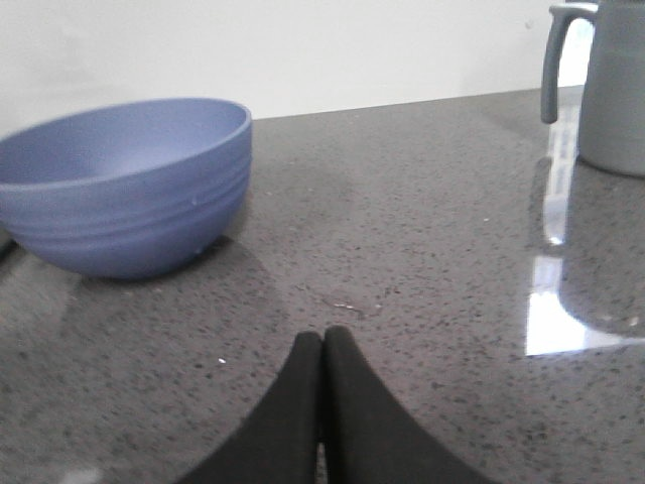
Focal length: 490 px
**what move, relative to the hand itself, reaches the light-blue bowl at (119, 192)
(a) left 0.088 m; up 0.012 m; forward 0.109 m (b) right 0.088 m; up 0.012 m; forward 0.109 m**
(a) left 0.088 m; up 0.012 m; forward 0.109 m

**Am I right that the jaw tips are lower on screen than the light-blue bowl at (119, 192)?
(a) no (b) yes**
(b) yes

